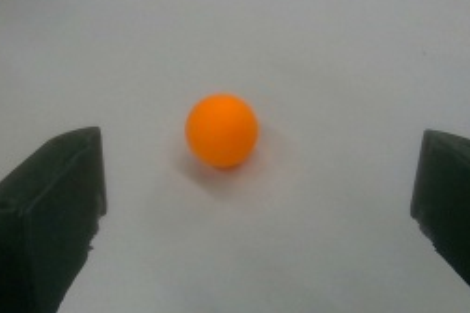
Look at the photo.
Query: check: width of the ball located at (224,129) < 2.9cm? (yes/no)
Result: no
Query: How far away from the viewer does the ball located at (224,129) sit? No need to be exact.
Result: I'd estimate 21cm.
